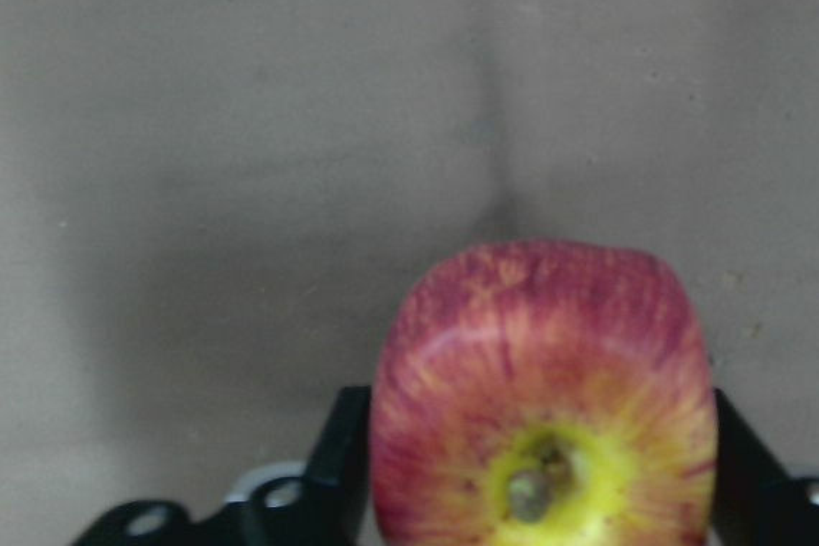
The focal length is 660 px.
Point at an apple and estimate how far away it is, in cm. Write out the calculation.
Position in the image: (543, 403)
Edge pixels: (374, 392), (711, 392)
Span in pixels = 711 − 374 = 337 px
Physical span ≈ 6.0 cm
Depth = focal length × physical span ÷ span in pixels = 660 × 6.0 ÷ 337 = 11.8 cm
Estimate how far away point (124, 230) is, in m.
0.199
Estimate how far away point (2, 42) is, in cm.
19.0
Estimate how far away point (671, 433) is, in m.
0.112
